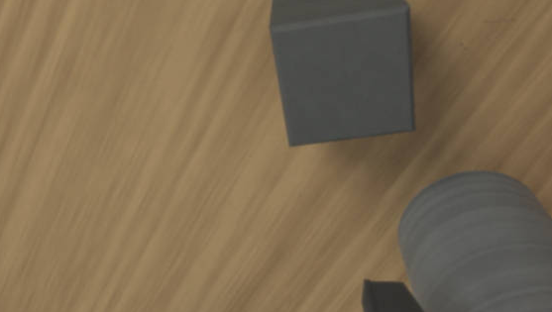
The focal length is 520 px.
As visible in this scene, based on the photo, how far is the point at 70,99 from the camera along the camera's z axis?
16.8 cm

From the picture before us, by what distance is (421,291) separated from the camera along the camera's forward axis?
0.159 meters

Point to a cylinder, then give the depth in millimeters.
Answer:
(508, 278), 136 millimeters

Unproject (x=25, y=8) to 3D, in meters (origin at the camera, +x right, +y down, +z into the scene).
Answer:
(-0.076, -0.045, 0.153)

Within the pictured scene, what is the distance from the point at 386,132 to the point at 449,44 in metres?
0.042

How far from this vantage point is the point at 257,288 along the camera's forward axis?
20.7cm

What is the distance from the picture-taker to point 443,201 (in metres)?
0.170

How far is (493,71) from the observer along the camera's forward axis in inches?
6.32

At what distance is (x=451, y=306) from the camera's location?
14.2 centimetres

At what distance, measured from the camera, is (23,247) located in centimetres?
19.9

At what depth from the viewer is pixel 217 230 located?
19.3 centimetres

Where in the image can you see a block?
(344, 62)

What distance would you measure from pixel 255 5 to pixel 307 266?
0.332 ft

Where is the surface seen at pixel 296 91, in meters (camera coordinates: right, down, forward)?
(0.005, -0.016, 0.130)
